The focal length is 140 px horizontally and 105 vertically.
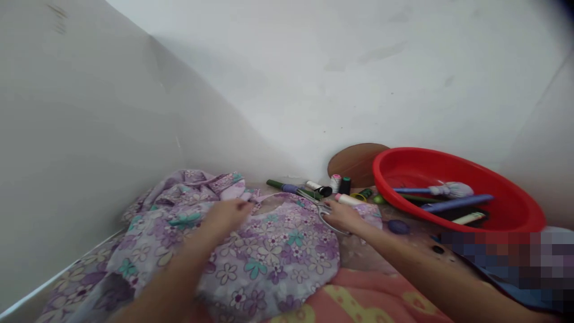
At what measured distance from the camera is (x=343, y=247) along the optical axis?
36.5cm

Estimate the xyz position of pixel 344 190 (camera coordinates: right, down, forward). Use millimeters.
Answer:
(254, 161, 571)

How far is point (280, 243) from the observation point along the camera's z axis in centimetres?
33.1

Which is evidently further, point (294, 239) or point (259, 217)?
point (259, 217)

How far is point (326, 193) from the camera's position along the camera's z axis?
23.81 inches

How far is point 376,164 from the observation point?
471 mm

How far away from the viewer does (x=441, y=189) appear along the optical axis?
1.581ft

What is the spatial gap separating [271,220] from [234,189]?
196 mm

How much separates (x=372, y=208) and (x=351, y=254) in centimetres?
17.5

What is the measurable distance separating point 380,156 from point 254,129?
51.9 centimetres

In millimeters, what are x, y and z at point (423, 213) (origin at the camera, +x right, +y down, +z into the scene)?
(359, 179, 356)

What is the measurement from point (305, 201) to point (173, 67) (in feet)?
2.80

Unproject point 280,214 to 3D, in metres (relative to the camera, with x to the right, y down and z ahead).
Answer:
(-0.005, 0.242, 0.471)

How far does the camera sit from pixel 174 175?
1.724 feet

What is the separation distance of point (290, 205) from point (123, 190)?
924mm

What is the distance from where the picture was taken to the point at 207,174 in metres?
0.61

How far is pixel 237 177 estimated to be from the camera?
58.4 centimetres

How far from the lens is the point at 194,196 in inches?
16.50

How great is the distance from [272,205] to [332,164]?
0.34 meters
